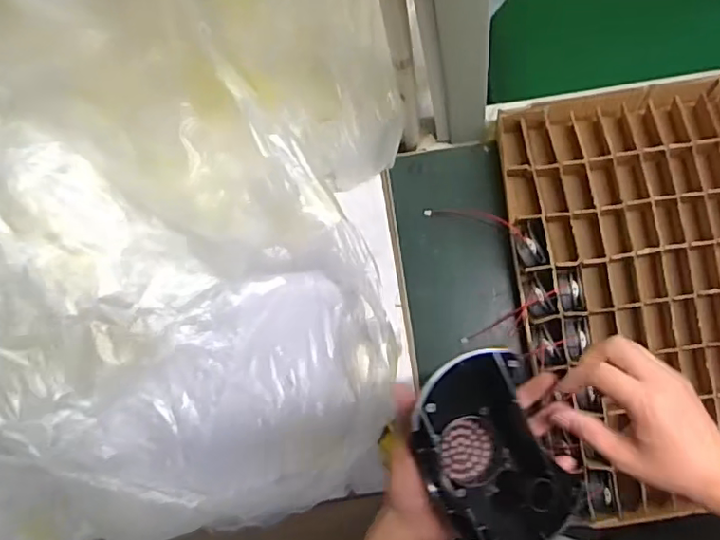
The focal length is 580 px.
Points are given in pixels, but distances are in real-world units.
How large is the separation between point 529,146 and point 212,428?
48.6 centimetres

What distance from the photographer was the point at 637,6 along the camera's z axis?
0.74 meters

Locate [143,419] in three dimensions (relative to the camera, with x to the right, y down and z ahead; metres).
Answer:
(-0.234, 0.171, 0.692)

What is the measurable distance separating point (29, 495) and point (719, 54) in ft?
3.29

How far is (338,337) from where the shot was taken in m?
0.67

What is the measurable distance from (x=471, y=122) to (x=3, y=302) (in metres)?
0.48

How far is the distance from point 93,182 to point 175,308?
14.2cm

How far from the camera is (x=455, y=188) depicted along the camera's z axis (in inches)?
27.23

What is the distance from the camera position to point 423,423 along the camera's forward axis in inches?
14.13

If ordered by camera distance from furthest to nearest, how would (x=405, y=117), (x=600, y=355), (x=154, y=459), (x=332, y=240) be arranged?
(x=154, y=459), (x=405, y=117), (x=332, y=240), (x=600, y=355)

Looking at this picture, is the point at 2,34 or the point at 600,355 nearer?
the point at 600,355

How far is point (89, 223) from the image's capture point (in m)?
0.62

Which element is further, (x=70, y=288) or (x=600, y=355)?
(x=70, y=288)

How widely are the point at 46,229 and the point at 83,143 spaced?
87 millimetres

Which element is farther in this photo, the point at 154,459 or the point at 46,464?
the point at 154,459

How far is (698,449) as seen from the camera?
0.34m

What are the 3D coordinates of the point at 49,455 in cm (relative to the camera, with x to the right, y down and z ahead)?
(-28.6, 17.9, 60.1)

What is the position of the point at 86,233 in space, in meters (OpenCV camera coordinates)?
(-0.255, -0.031, 0.621)

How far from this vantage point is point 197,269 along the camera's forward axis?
0.66m

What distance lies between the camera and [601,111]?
0.62 m

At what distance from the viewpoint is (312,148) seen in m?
0.63

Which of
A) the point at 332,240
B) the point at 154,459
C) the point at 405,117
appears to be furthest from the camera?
the point at 154,459

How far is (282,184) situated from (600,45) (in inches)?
19.64
